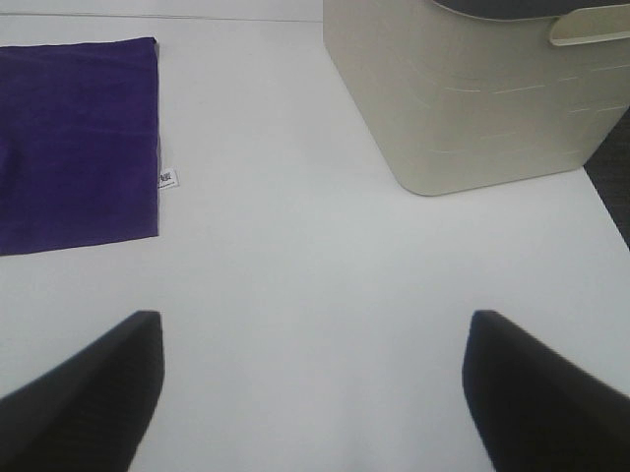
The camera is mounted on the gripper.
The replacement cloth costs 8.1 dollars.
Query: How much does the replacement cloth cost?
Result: The replacement cloth costs 8.1 dollars.
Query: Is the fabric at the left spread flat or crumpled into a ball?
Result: Spread flat.
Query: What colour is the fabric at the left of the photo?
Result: The fabric is dark purple.
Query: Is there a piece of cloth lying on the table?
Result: Yes, on the left side.
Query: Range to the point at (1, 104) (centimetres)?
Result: roughly 51.5 cm
